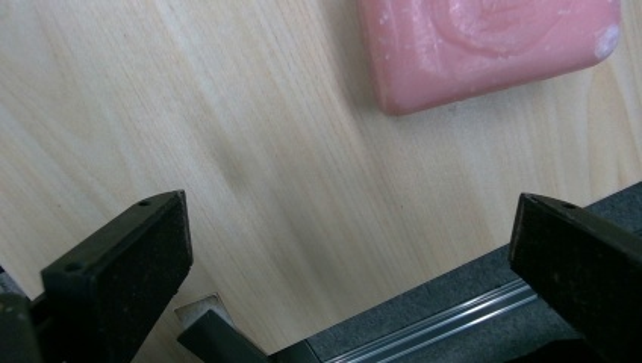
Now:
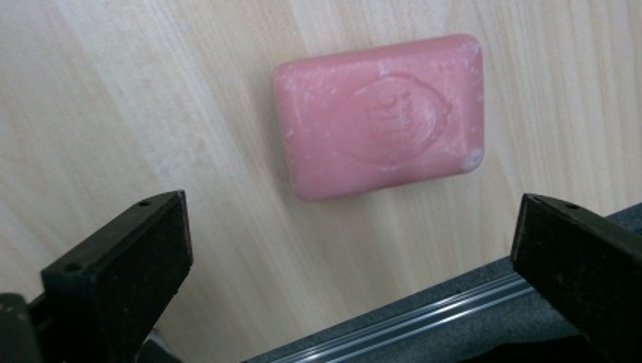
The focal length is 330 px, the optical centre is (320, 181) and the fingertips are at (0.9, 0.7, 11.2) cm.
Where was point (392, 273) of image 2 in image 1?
[488, 218]
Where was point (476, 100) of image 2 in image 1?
out of view
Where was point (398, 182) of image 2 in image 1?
[515, 77]
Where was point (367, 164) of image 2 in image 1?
[478, 54]
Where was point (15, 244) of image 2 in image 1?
[59, 199]
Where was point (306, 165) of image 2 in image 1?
[405, 59]
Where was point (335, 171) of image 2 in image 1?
[439, 65]
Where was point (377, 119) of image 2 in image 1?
out of view
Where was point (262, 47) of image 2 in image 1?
out of view
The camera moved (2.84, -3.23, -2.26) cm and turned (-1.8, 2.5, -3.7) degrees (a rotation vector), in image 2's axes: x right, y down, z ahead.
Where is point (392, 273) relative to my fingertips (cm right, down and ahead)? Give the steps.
Same point in image 1: (488, 218)
Lens distortion: small
With the camera's turn undone = (488, 218) rotated by (1.8, -2.5, 3.7) degrees = (467, 217)
Shift in x = 467 - 392 = 75 px
Pixels from centre = 467 - 320 = 147 px
Depth = (focal length · move right - pixels from centre · move ahead) / shift = (330 · 2.84 - 147 · (-2.26)) / 75 = (937.2 - (-332.22)) / 75 = 1269.42 / 75 = 16.9 cm
Right of the camera = (x - centre x) · depth / focal length = (392 - 320) · 16.9 / 330 = 3.7 cm
Down from the camera = (y - centre y) · depth / focal length = (273 - 181) · 16.9 / 330 = 4.7 cm
From the fingertips = (right, down, depth) - fingertips = (3.7, 4.7, 16.9) - (0.9, 0.7, 11.2) = (2.8, 4.0, 5.7) cm
Between the fingers? no
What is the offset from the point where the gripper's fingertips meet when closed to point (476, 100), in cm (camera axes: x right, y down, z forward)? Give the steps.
Same point in image 1: out of view, so can't triangulate
Estimated depth ≈ 11.9 cm
Right of the camera = (x - centre x) · depth / focal length = (476 - 320) · 11.9 / 330 = 5.6 cm
Down from the camera = (y - centre y) · depth / focal length = (100 - 181) · 11.9 / 330 = -2.9 cm
From the fingertips = (right, down, depth) - fingertips = (5.6, -2.9, 11.9) - (0.9, 0.7, 11.2) = (4.7, -3.6, 0.7) cm
Between the fingers? no
